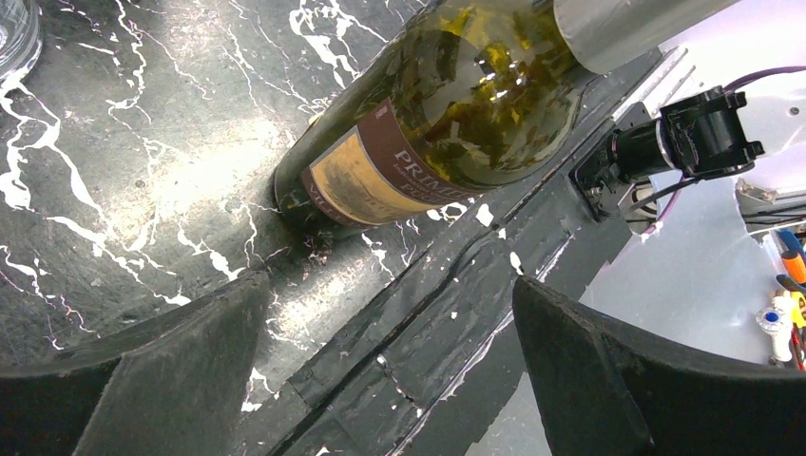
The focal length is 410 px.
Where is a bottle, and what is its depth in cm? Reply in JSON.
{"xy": [449, 123], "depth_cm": 13.2}
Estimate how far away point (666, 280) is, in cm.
52.7
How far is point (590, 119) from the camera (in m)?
0.502
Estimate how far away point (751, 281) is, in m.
0.650
